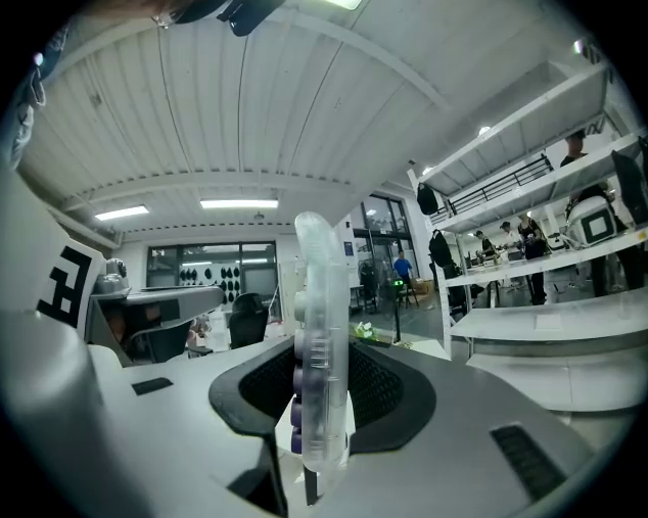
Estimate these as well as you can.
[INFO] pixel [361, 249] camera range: 5.3 m.
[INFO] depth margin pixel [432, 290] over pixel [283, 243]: 1.2 m.
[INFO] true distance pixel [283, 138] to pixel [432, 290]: 6.5 m.
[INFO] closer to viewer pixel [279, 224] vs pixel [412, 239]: Pixel [279, 224].
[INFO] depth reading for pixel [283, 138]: 1.6 m.
